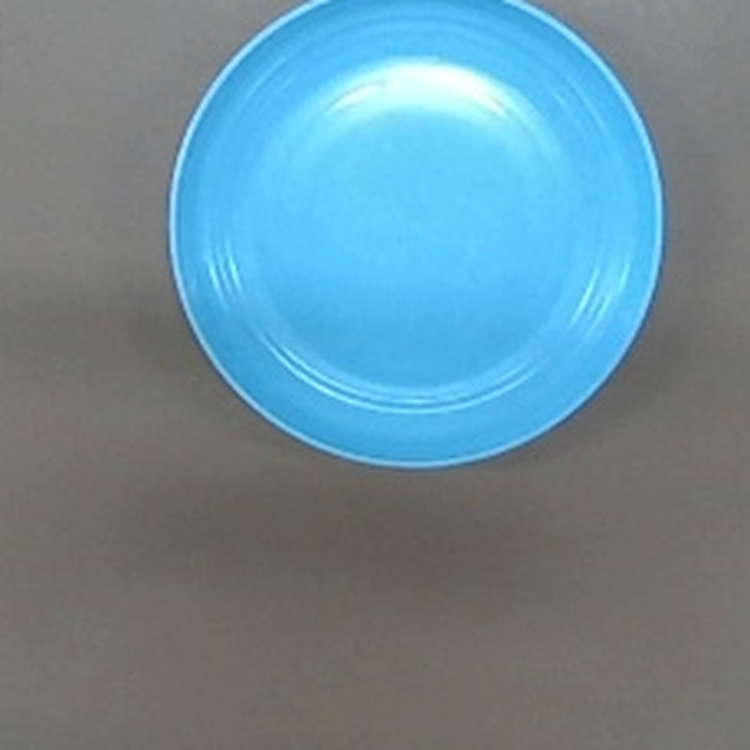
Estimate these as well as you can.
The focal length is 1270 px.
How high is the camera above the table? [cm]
52.9 centimeters
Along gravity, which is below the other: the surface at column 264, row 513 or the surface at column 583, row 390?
the surface at column 264, row 513
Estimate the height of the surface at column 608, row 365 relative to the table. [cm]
2.2 centimeters
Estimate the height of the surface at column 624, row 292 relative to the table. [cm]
1.7 centimeters
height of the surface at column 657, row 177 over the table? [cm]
2.6 centimeters
